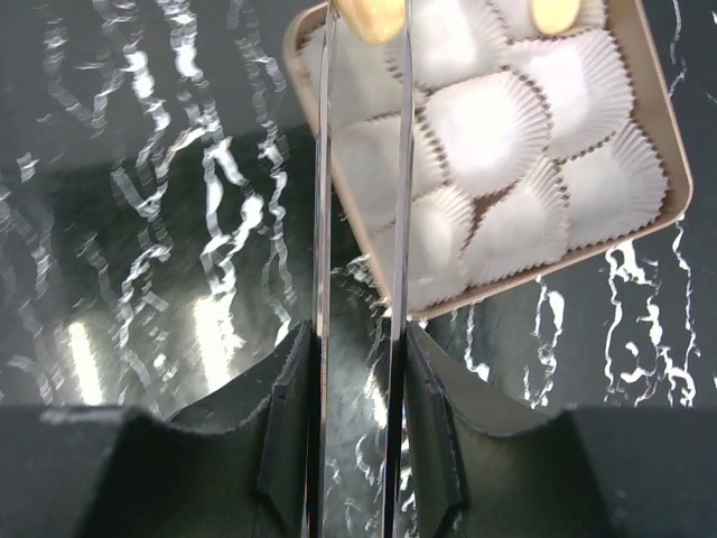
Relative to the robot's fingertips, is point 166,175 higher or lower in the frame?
higher
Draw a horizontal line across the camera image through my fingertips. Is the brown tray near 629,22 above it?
yes
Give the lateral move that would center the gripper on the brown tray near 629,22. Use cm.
15.3 centimetres right
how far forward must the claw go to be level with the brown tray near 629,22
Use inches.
7.2 inches
